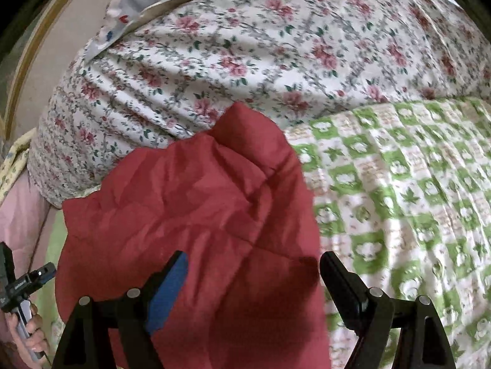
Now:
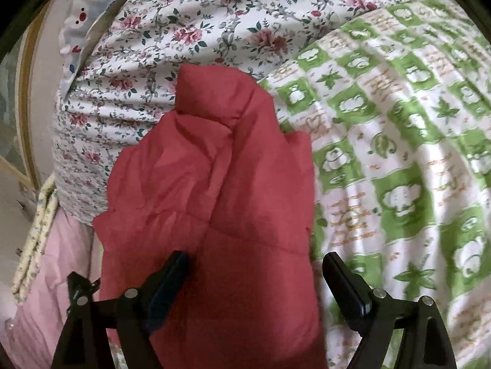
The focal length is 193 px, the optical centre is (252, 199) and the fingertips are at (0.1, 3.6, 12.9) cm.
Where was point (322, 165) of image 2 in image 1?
[315, 218]
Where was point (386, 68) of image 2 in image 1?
[377, 158]
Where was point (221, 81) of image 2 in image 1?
[268, 133]
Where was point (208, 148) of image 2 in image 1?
[246, 185]
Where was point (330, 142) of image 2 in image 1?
[324, 202]
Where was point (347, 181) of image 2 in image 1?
[332, 232]
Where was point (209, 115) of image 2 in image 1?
[250, 157]
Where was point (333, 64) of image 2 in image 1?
[339, 141]
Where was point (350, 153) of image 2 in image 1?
[337, 214]
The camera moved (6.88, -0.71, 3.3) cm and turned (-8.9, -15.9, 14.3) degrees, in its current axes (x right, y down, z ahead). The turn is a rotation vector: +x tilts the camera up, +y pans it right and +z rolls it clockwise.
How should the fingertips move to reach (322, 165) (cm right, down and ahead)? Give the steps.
Match in image 1: (315, 218)
Lens distortion: small
Corrected for the turn = (315, 218) rotated by (8.9, 15.9, -14.3) degrees = (381, 163)
Disparity in x = 381 − 322 = 59 px
Pixels from centre = 381 − 252 = 129 px
Depth = (focal length × move right − pixels from centre × move ahead) / disparity = (193 × 6.88 − 129 × 3.3) / 59 = (1327.84 − 425.7) / 59 = 902.14 / 59 = 15.3 cm
Right of the camera ≈ 5.9 cm
Down from the camera ≈ -2.9 cm
From the fingertips = (right, down, depth) − fingertips = (5.9, -2.9, 15.3) − (0.1, 3.6, 12.9) = (5.8, -6.5, 2.4) cm
Between the fingers? no
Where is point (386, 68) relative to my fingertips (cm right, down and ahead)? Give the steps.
Match in image 1: (377, 158)
Lens distortion: too large to triangulate
Depth by eye ≈ 11.6 cm
Right of the camera ≈ 12.5 cm
Down from the camera ≈ -12.3 cm
From the fingertips = (right, down, depth) − fingertips = (12.5, -12.3, 11.6) − (0.1, 3.6, 12.9) = (12.4, -15.9, -1.3) cm
Between the fingers? no
